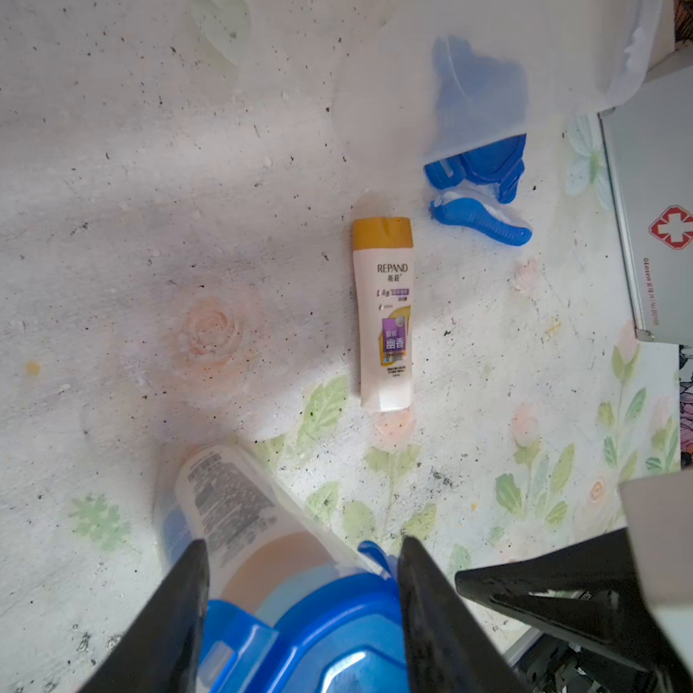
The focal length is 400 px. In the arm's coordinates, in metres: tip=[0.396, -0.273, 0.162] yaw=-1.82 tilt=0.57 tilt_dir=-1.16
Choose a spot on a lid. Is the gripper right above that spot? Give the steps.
Lid: pixel (330, 654)
Where the gripper would land: (191, 401)
Gap right in the picture ≈ 0.007 m
Gap up in the picture ≈ -0.029 m
Picture right, in the arm's axes = (cos(yaw), sin(yaw)) = (cos(-1.82), sin(-1.82)) = (-0.247, -0.969)
Picture up, in the arm's axes = (-sin(yaw), cos(yaw)) = (0.969, -0.247)
Move = gap right × picture right + gap up × picture up = 0.007 × (-0.247, -0.969) + (-0.029) × (0.969, -0.247) = (-0.030, 0.000) m
New position = tip + move = (0.396, -0.273) + (-0.030, 0.000) = (0.366, -0.273) m
Distance to move = √((-0.030)² + 0.000²) = 0.030 m
Lined up (within 0.02 m)? 0.030 ≥ 0.02, so no
